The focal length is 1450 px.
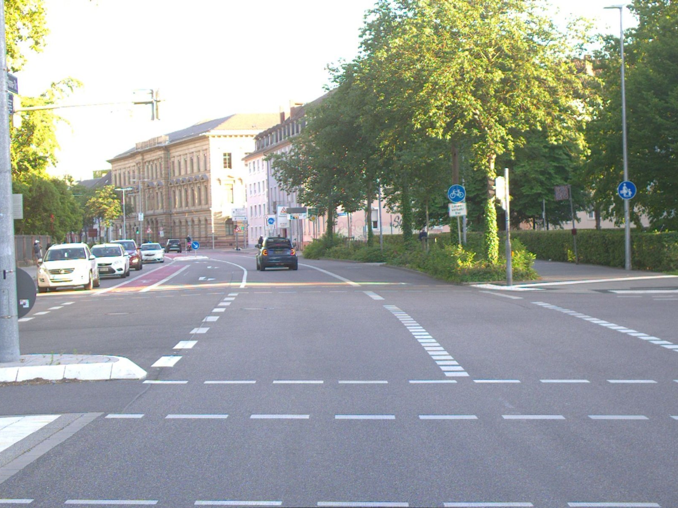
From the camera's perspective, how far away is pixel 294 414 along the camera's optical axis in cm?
1242

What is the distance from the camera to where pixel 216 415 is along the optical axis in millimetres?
12384

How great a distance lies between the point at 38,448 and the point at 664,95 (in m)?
38.2

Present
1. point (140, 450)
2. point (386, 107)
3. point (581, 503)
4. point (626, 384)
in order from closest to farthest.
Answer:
point (581, 503) < point (140, 450) < point (626, 384) < point (386, 107)

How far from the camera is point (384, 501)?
27.4 feet

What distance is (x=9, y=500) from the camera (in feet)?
27.4

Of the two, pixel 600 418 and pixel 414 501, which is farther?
pixel 600 418

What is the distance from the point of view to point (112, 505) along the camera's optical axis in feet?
26.7

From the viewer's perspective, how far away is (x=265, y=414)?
40.5ft

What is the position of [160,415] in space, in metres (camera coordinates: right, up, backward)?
(-1.52, -1.37, -12.39)

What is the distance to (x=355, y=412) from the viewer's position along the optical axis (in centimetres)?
1263

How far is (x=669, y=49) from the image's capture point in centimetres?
4734

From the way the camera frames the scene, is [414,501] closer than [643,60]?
Yes

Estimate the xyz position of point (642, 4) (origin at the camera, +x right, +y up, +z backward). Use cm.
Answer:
(1168, 954, -5585)

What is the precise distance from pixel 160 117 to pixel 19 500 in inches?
1334

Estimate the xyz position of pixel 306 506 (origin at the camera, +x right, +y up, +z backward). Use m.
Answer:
(-0.18, -1.41, -8.12)

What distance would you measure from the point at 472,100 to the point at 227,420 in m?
29.7

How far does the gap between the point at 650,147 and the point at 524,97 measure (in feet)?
20.2

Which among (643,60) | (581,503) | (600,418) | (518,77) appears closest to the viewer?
(581,503)

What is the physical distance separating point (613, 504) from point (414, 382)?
702 cm

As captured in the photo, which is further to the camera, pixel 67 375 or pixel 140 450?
pixel 67 375

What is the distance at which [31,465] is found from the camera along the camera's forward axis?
9.64 m

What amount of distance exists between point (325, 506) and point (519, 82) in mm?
35990
